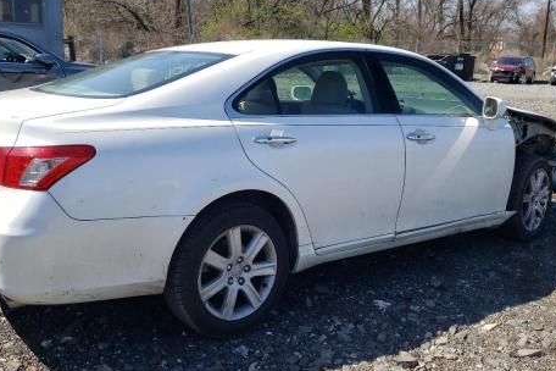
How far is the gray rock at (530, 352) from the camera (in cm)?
329.5
